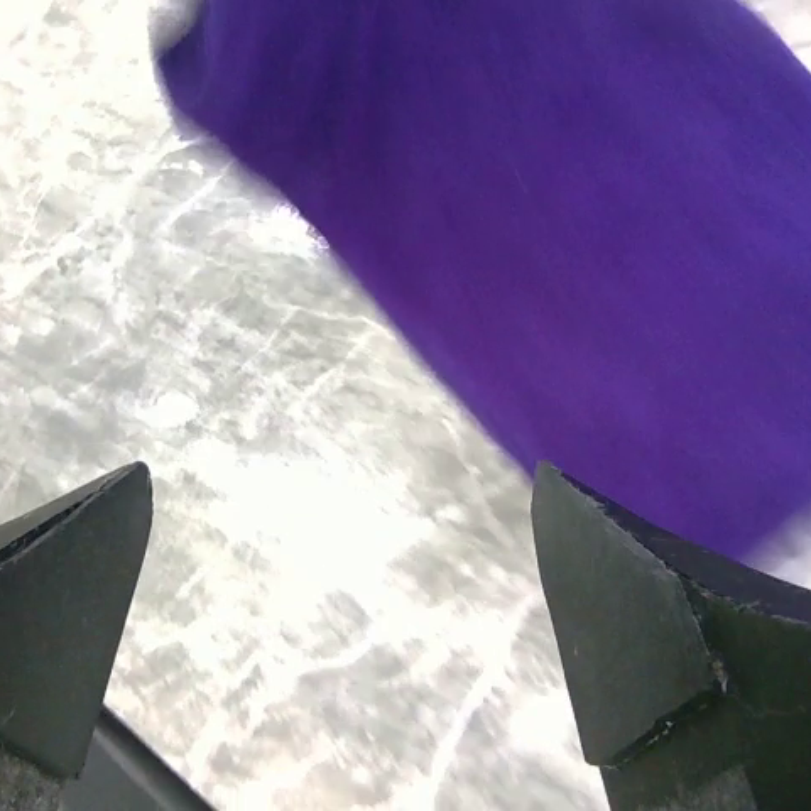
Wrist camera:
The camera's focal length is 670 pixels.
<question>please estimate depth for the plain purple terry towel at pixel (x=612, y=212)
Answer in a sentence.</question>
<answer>The plain purple terry towel sits 0.244 meters from the camera.</answer>
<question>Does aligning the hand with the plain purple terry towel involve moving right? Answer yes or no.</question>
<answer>Yes.</answer>
